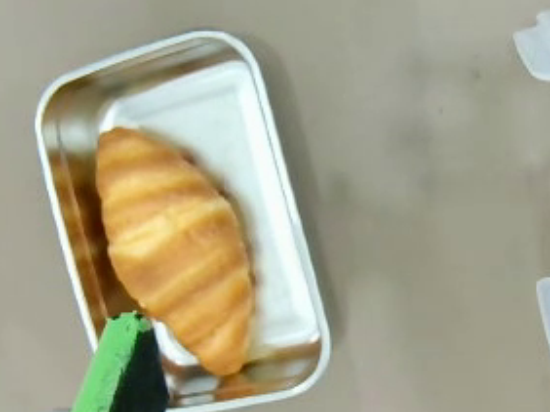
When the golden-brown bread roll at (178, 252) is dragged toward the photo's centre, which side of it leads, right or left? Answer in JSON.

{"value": "right"}

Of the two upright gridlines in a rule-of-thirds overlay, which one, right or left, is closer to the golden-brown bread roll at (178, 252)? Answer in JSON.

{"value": "left"}

